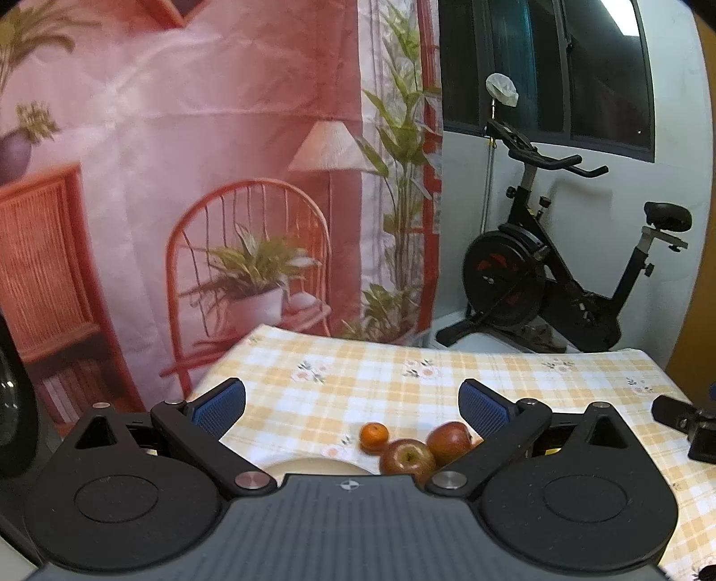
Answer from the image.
Determine whether the mandarin at column 374, row 436 is positioned at a distance of less than 600 mm from the camera. Return a boolean.

True

How far from the camera would you say the spot at pixel column 607, row 150 is? (in millimetres)

1098 mm

What distance separates the spot at pixel column 322, row 158 from the mandarin at column 374, row 436? (in millimetres)

604 mm

The spot at pixel column 403, row 463: more than 150 mm from the lens or not? Return a boolean.

True

Which object, the spot at pixel column 564, row 233 or the spot at pixel column 114, row 295, has more distance to the camera?

The spot at pixel column 564, row 233

Give the depth of the spot at pixel column 143, row 111 relative to the camera. (in millimetres)

423 mm

